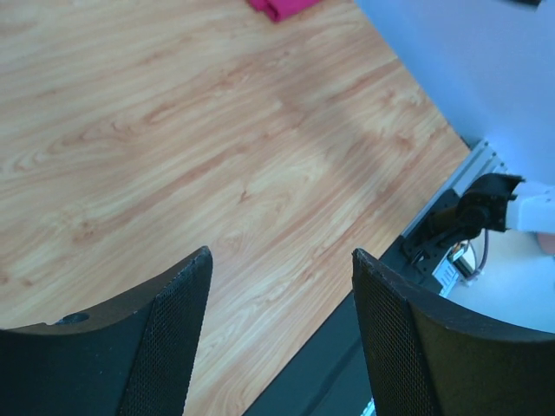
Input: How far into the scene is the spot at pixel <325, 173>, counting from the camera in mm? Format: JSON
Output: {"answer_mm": 545}
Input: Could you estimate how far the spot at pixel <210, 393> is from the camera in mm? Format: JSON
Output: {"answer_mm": 377}
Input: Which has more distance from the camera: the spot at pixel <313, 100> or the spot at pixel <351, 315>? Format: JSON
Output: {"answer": "spot at pixel <313, 100>"}
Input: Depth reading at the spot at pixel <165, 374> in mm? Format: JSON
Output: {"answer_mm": 91}
